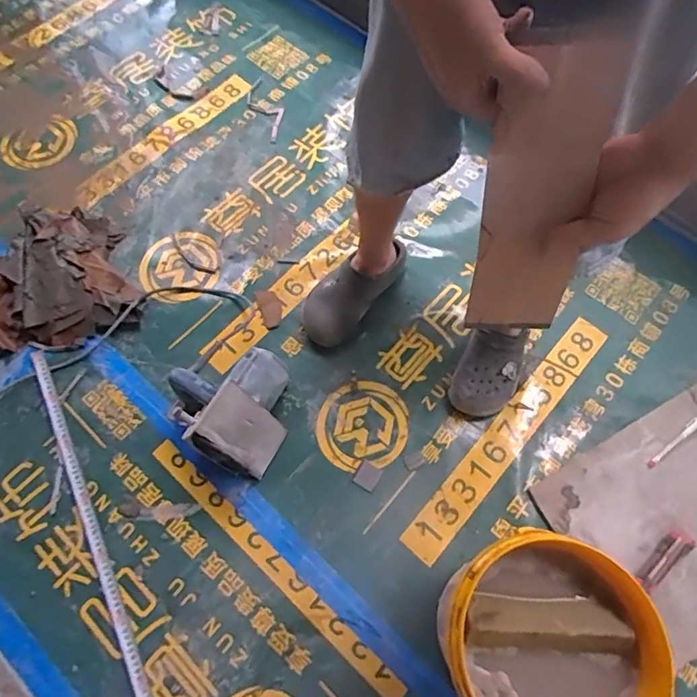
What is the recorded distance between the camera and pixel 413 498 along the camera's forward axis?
871 millimetres

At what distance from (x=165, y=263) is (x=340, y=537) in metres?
0.633

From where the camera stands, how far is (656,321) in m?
1.003

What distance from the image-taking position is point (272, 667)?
0.774 metres

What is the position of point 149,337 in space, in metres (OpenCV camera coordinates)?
(-0.377, -0.021, 0.977)

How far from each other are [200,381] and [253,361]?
10.2 centimetres

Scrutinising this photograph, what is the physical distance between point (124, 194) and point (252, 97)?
1.262ft

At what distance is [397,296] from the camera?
102.2 centimetres

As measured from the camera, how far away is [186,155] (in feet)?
3.786

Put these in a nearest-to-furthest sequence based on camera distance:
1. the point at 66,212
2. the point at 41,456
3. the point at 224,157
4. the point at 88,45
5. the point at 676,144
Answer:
the point at 676,144
the point at 41,456
the point at 66,212
the point at 224,157
the point at 88,45

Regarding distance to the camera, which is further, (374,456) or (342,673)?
(374,456)

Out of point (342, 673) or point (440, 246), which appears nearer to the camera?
point (342, 673)

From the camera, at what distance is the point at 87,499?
85.6cm

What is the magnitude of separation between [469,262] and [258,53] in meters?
0.771

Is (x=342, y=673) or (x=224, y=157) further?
(x=224, y=157)

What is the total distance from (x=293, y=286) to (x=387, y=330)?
208mm

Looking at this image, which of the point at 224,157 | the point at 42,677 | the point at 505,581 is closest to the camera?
the point at 505,581

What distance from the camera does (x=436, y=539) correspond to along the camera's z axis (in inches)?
33.43

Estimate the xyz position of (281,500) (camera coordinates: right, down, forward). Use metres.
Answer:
(-0.113, 0.256, 0.868)

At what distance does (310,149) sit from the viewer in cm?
116.9

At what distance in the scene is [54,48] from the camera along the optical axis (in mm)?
1292

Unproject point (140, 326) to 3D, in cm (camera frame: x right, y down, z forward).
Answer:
(-39.8, -4.2, 98.7)

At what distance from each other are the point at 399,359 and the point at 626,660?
1.809 feet
